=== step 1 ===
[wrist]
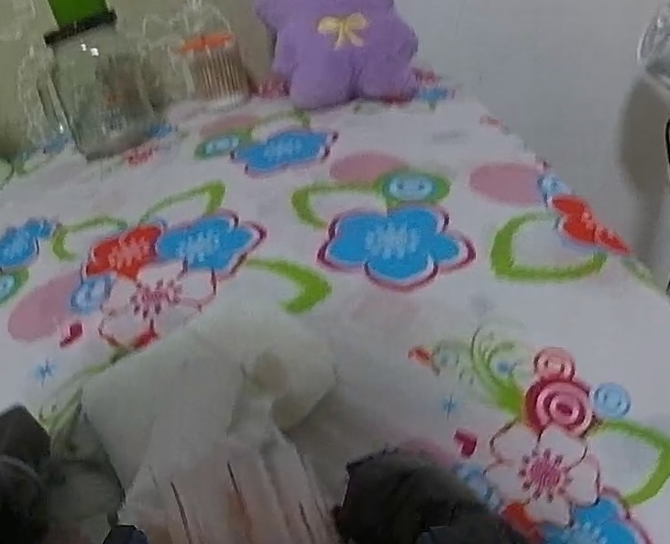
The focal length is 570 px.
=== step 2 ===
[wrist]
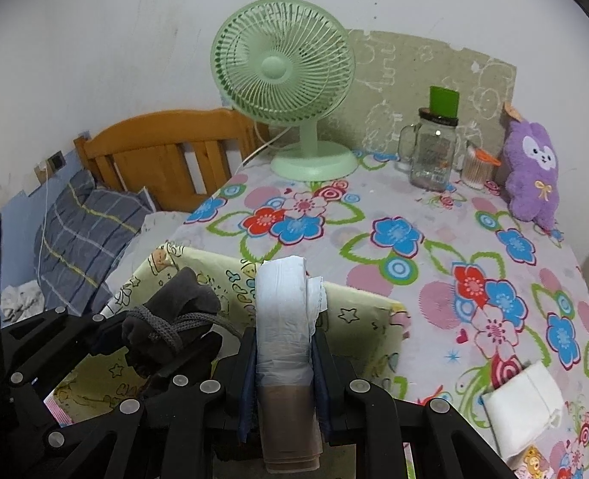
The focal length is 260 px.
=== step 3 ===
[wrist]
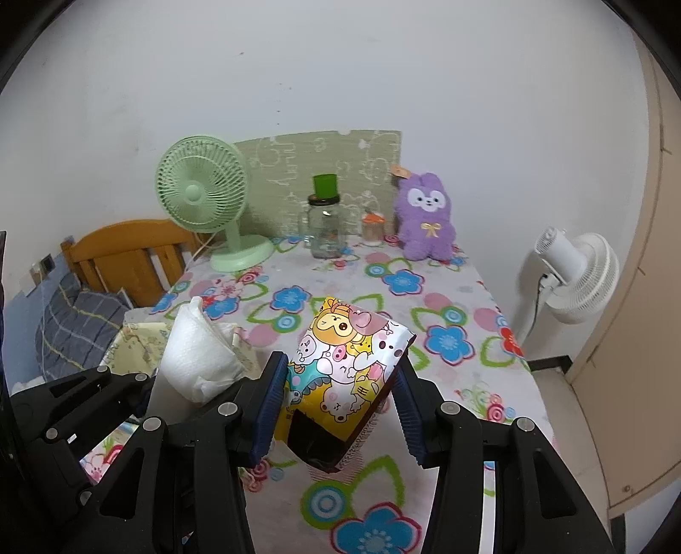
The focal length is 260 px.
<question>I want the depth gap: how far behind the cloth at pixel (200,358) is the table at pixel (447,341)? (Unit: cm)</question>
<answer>26.6</answer>
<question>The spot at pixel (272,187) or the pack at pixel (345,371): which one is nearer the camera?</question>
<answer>pack at pixel (345,371)</answer>
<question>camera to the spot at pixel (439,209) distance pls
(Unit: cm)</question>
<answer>54.3</answer>
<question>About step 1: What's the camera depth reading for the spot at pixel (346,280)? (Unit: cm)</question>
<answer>27.6</answer>
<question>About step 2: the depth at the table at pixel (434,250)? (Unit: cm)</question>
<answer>31.3</answer>
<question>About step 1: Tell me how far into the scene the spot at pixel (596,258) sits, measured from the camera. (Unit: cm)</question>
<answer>27.0</answer>
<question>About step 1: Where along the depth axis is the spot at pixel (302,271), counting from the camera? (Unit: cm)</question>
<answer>28.9</answer>
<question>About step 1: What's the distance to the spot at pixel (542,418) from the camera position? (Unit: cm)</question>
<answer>19.1</answer>
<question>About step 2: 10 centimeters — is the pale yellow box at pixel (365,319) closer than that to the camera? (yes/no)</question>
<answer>No.</answer>
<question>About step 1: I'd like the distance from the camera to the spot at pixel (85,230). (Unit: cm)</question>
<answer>37.9</answer>
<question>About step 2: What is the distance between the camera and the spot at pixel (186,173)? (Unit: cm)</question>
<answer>78.5</answer>
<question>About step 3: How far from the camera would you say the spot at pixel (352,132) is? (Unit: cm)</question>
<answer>55.1</answer>
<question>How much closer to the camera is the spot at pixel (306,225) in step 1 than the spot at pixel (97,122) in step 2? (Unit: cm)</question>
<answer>43.9</answer>
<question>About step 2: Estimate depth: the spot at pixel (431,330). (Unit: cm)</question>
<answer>22.8</answer>
